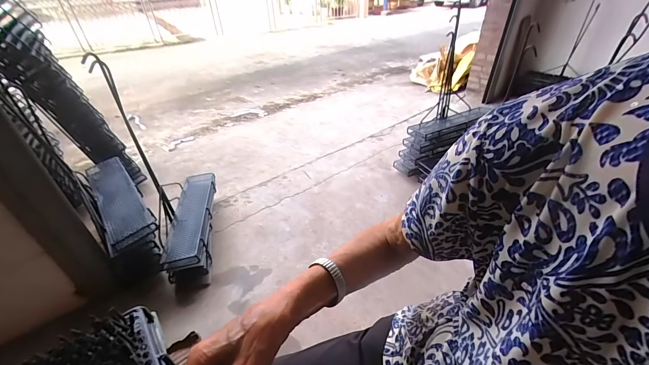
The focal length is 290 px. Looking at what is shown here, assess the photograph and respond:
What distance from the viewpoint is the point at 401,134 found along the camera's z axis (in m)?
2.175

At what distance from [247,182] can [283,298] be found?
161.6 cm

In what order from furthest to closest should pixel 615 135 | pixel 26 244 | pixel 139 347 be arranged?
pixel 26 244, pixel 139 347, pixel 615 135

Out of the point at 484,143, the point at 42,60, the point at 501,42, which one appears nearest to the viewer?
the point at 484,143

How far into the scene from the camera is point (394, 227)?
40.2 cm

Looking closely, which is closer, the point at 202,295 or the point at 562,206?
the point at 562,206

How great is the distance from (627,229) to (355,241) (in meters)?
0.288

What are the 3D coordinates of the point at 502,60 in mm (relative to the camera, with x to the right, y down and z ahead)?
(1356, -931, 2198)

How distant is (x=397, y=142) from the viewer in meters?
2.108

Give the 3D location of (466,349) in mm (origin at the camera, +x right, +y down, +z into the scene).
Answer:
(150, 177, 305)

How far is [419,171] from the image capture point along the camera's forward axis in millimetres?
1701

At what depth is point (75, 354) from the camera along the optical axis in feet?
1.041

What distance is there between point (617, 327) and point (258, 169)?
191.0 centimetres

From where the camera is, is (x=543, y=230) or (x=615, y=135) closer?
(x=615, y=135)

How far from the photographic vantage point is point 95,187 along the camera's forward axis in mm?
1319

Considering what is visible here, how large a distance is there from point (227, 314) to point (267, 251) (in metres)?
0.324

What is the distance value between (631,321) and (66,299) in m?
1.494

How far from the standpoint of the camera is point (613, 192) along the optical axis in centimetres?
15.7

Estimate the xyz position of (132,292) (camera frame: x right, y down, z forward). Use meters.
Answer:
(-0.744, 0.427, 1.121)

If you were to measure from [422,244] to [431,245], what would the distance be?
0.036 ft

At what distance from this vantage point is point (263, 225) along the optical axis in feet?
4.976

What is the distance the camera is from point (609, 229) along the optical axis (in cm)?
15.7
